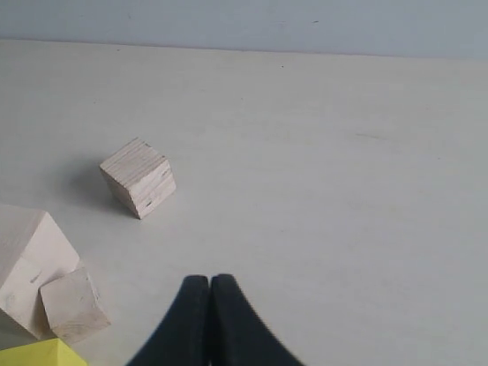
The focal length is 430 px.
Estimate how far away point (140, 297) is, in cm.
38.6
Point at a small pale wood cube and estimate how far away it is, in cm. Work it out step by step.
Location: (138, 173)
Edge pixels: (118, 151), (161, 201)
Span in pixels = sqrt((161 - 118)^2 + (201 - 151)^2) = 66 px
Real span ≈ 6.6 cm
Distance = focal length * real span / span in pixels = 430 * 6.6 / 66 = 43.0 cm
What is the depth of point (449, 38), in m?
0.514
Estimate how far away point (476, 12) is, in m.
0.483
